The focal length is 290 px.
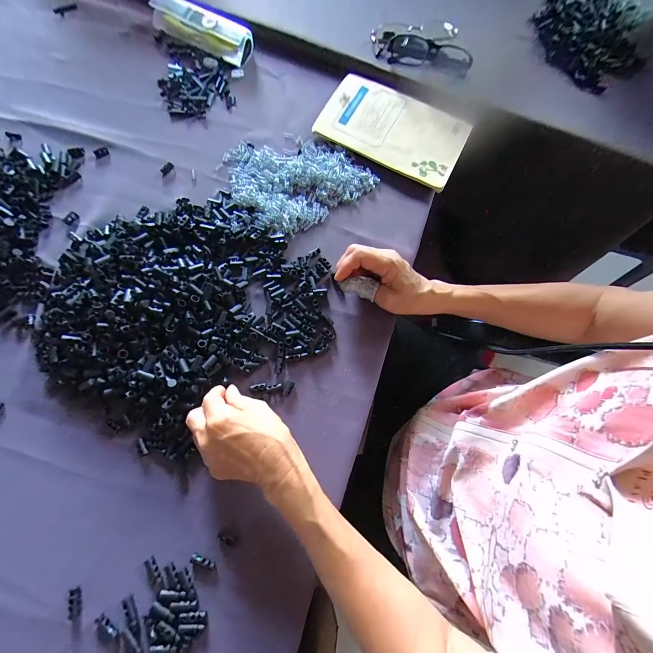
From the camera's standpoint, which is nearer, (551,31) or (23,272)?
(23,272)

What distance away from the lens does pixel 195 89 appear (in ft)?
1.431

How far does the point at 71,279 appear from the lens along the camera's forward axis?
12.93 inches

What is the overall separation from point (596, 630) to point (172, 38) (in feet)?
2.579

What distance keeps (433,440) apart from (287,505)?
189mm

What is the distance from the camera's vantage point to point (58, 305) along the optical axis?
31.7 centimetres

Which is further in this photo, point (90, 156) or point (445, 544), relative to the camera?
point (90, 156)

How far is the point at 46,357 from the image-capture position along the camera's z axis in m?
0.317

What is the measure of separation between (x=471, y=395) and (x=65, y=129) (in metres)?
0.650

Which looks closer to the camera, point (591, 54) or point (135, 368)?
point (135, 368)

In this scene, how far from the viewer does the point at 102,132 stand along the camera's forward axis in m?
0.413

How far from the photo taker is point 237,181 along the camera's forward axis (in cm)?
40.1

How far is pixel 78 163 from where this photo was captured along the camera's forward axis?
15.70 inches

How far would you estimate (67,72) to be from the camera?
44.7 centimetres

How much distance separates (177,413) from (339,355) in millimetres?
192

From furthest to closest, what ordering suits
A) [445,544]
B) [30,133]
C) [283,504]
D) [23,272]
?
[30,133] > [23,272] > [445,544] > [283,504]

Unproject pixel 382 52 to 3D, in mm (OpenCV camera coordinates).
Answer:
(88, -435, 462)

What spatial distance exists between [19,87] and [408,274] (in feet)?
2.064

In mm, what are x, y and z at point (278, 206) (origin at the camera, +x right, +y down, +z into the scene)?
(-64, -159, 387)

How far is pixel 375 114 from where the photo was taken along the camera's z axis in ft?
1.455

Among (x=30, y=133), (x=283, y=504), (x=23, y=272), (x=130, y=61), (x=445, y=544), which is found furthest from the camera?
(x=130, y=61)

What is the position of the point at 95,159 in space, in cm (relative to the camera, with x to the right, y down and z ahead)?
(-32.0, -23.1, 40.4)

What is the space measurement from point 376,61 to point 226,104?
24.8 centimetres
